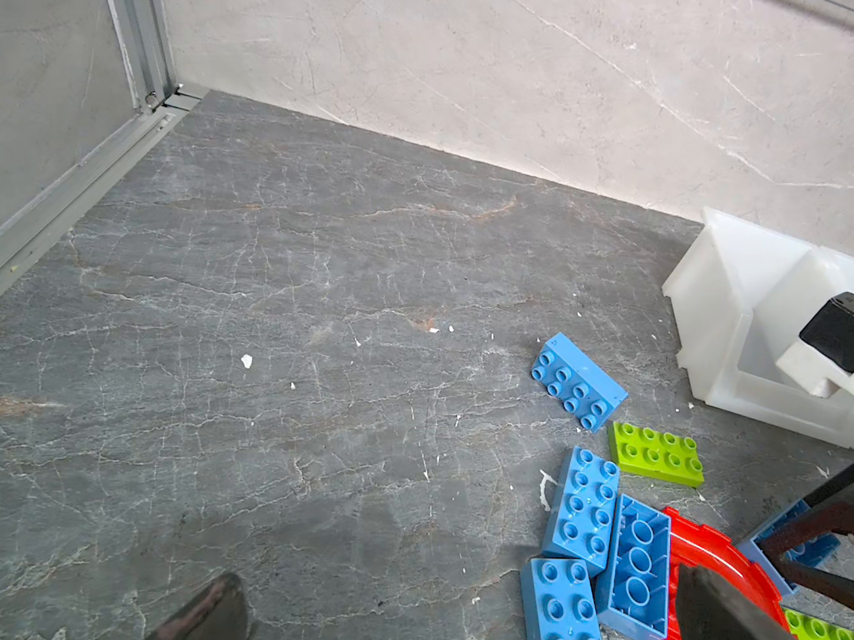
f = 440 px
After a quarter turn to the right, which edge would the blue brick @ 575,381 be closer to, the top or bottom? bottom
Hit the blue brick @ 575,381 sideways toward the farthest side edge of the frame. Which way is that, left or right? left
